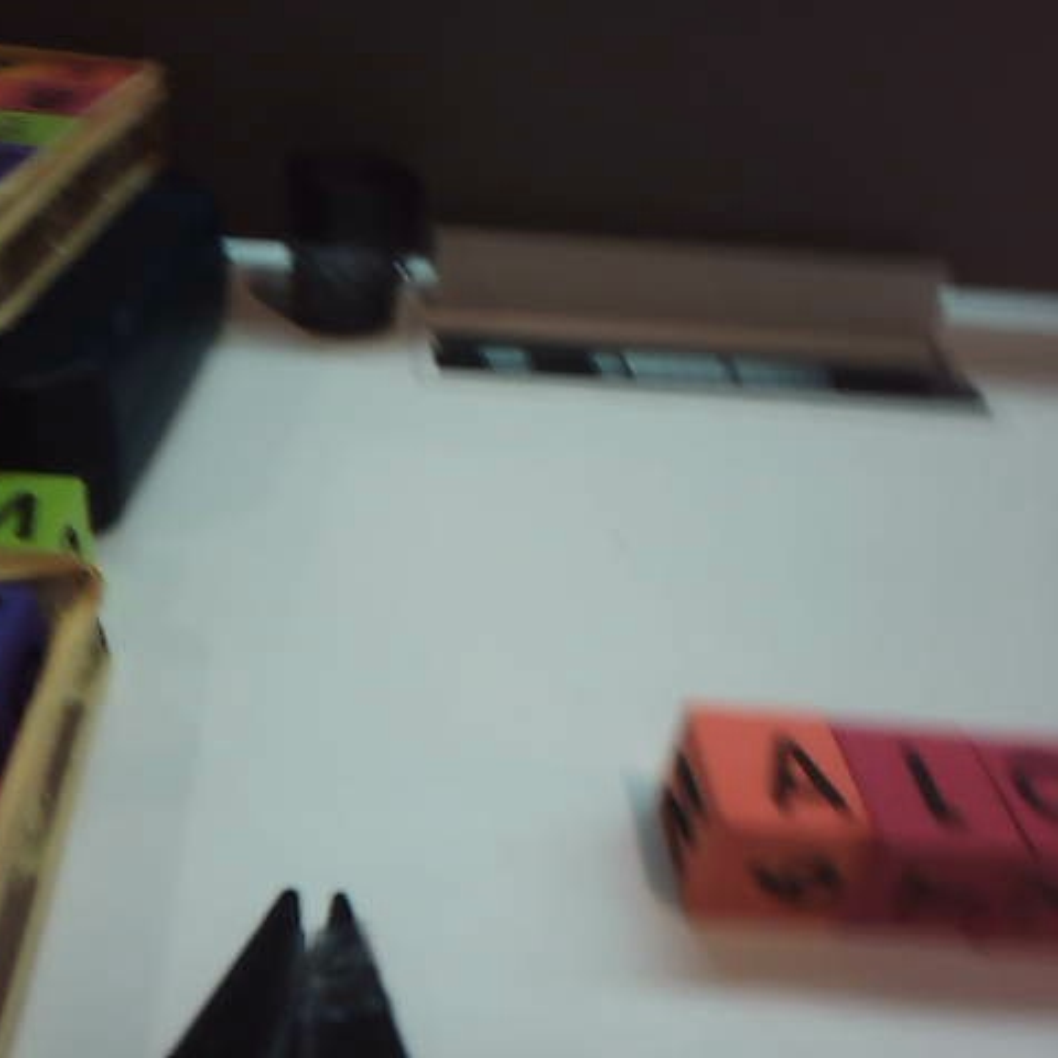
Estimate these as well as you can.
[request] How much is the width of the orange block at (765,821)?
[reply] roughly 7.2 cm
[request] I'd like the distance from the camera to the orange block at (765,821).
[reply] roughly 32.5 cm
